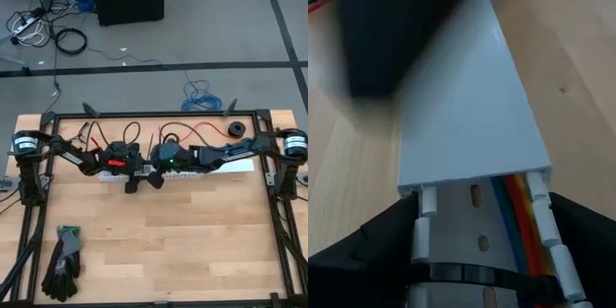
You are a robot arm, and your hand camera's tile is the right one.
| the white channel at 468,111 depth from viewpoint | 0.116 metres |
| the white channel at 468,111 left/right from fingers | 0.007 metres left |
